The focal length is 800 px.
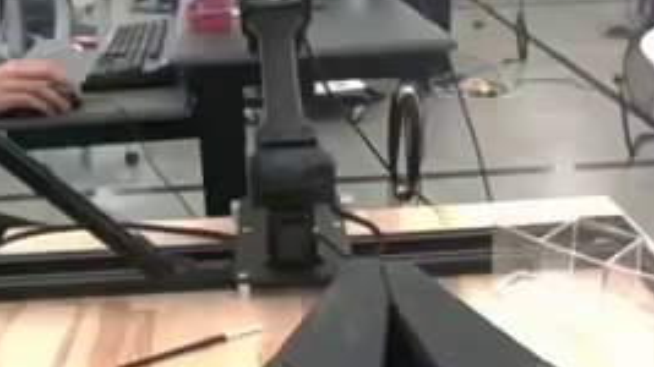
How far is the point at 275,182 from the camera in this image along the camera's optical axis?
80.5 cm

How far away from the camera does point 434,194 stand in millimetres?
3111

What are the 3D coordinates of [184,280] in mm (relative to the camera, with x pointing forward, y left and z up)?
(837, 150, -101)

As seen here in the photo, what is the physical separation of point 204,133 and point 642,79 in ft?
9.678

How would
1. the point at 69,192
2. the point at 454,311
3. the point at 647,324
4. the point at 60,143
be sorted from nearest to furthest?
the point at 454,311 < the point at 647,324 < the point at 69,192 < the point at 60,143

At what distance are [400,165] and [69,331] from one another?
3.728 feet

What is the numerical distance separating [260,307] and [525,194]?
2.467m

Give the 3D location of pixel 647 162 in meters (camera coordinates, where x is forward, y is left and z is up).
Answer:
(3.413, -1.361, 0.092)

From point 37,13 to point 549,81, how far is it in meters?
2.727

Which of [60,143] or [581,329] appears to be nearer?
[581,329]

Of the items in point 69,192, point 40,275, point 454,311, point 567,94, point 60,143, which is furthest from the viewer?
point 567,94

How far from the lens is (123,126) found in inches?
48.01

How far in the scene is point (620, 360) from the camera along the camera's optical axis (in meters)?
0.711

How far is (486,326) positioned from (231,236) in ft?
2.793

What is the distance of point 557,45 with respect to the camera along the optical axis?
4436 mm

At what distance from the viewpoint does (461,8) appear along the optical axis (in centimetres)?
482.1

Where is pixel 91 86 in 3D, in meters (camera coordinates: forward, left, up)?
(1.303, 0.391, 0.161)

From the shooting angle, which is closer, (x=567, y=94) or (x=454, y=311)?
(x=454, y=311)

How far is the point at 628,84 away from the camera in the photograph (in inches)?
146.37

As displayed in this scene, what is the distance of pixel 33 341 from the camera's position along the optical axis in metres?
0.761

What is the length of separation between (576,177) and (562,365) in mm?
2716

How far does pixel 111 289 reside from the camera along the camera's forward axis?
2.745 feet
